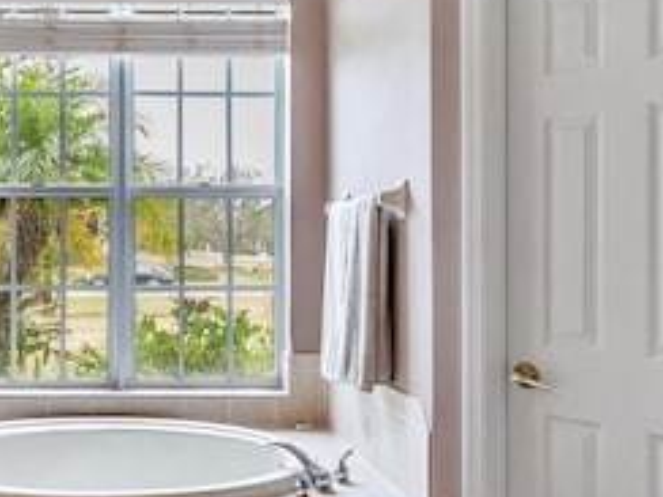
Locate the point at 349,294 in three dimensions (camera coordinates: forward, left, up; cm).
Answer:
(243, -3, -14)

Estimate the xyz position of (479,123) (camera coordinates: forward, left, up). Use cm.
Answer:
(205, -34, 31)

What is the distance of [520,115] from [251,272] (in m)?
1.32

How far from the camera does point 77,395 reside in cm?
279

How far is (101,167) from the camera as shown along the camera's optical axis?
2.89 m

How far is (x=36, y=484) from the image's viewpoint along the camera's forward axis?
2.57 meters

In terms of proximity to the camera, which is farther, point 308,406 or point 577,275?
point 308,406

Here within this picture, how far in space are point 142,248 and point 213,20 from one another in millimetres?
926

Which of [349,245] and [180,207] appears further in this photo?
[180,207]

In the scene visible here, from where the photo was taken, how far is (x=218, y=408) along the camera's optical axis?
9.59 feet

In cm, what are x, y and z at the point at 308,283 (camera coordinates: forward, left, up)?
(300, 11, -14)

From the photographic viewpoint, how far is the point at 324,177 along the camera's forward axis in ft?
9.86

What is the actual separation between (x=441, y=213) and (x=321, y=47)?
1.13 m

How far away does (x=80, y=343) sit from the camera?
2864 millimetres

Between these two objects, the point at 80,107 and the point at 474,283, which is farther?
the point at 80,107

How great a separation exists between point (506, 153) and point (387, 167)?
43cm

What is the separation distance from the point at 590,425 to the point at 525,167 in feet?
2.06

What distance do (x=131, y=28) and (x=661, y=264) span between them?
1.89 m

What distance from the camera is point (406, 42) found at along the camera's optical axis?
228 cm

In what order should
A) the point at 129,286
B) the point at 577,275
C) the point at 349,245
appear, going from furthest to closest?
the point at 129,286, the point at 349,245, the point at 577,275

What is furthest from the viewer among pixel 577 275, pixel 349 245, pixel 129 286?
pixel 129 286

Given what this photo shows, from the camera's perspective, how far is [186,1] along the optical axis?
2839 mm

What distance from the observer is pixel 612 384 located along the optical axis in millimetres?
1974
